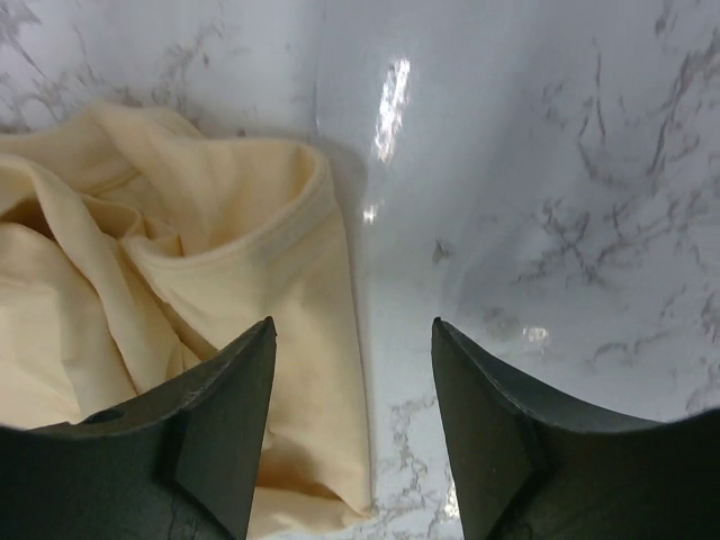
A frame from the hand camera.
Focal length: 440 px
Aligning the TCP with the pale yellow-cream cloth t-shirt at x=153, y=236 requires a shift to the left.
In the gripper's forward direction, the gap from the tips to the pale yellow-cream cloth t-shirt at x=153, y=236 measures 0.050 m.
